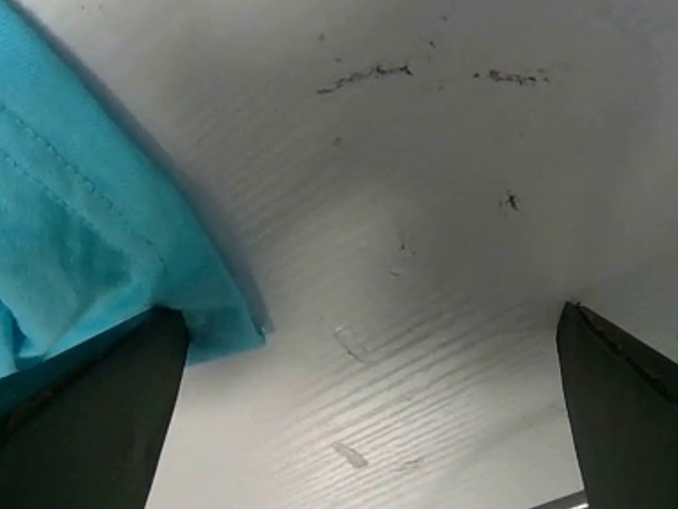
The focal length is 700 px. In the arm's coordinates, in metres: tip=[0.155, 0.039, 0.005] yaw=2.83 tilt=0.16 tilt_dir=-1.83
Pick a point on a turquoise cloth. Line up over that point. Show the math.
Turquoise cloth: pixel (6, 226)
Going straight down, the gripper lands at: (371, 323)
Gap right in the picture ≈ -0.065 m
Gap up in the picture ≈ 0.030 m
Picture right, in the arm's axes = (cos(yaw), sin(yaw)) = (cos(2.83), sin(2.83)) = (-0.952, 0.307)
Picture up, in the arm's axes = (-sin(yaw), cos(yaw)) = (-0.307, -0.952)
Move = gap right · picture right + gap up · picture up = -0.065 · (-0.952, 0.307) + 0.030 · (-0.307, -0.952) = (0.053, -0.049) m
Goal = tip + move = (0.155, 0.039) + (0.053, -0.049) = (0.208, -0.010) m
Length of the move = √(0.053² + (-0.049)²) = 0.072 m
Already lined up (within 0.02 m)? 0.072 ≥ 0.02, so no
